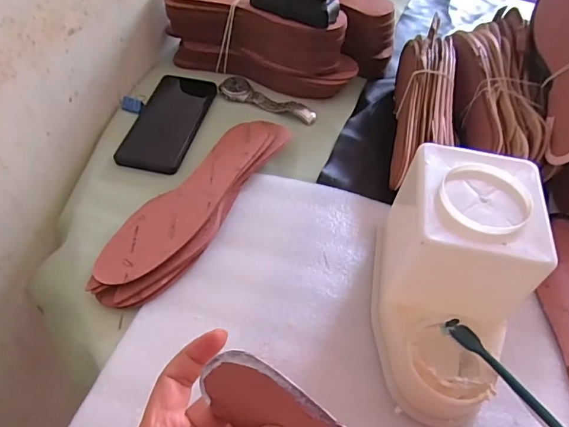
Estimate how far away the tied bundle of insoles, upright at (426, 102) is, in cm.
52.2
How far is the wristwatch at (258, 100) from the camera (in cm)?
58.1
